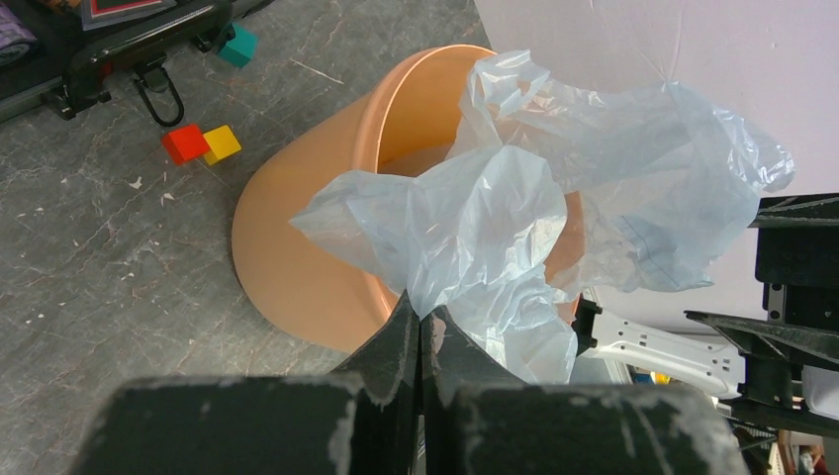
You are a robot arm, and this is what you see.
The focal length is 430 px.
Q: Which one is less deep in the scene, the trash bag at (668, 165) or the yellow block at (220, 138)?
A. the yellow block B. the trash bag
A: B.
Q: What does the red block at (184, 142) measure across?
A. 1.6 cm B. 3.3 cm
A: B.
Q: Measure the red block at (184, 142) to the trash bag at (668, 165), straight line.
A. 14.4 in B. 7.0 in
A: A.
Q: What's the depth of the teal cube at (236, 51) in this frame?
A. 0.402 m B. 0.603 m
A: A.
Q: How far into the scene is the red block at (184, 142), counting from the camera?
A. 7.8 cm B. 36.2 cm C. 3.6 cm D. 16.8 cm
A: B.
